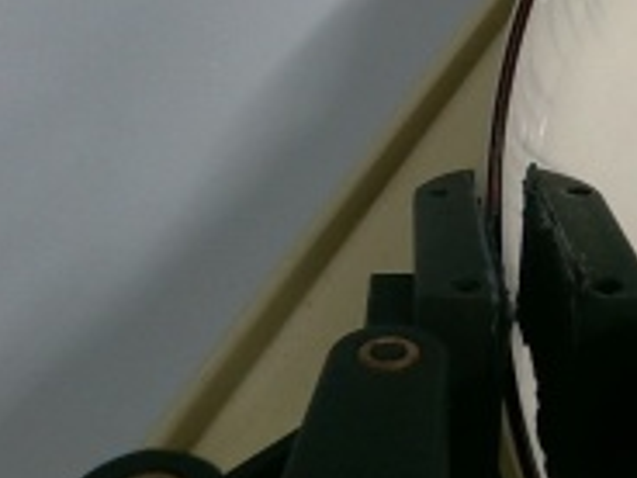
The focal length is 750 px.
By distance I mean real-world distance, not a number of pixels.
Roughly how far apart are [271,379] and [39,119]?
66 mm

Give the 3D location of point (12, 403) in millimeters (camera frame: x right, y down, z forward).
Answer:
(-52, 28, 143)

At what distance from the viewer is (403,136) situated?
0.486ft

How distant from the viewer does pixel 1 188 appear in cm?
14.9

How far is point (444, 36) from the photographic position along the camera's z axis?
0.160 meters

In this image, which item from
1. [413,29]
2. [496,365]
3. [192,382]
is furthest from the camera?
[413,29]

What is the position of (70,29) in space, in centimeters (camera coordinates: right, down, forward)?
(-4.8, -4.2, 15.4)

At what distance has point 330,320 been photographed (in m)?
0.146

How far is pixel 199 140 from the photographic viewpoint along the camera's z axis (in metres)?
0.153

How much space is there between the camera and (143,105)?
153mm

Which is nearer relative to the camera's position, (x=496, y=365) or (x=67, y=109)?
(x=496, y=365)

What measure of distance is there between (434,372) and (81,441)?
9.4 centimetres

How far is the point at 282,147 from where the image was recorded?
15.4 centimetres

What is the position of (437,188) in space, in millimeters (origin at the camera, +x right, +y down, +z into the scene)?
(17, -7, 103)

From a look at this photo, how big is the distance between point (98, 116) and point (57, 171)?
0.013m

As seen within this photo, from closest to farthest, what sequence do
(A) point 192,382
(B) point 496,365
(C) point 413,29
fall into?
(B) point 496,365
(A) point 192,382
(C) point 413,29

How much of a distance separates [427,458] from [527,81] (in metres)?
0.098

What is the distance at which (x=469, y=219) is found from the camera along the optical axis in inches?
3.61

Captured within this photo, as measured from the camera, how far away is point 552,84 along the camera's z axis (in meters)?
0.141

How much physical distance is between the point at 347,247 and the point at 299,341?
2.0 cm

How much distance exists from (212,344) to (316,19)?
7.0 cm

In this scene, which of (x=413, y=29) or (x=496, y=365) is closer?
(x=496, y=365)

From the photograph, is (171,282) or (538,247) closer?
(538,247)
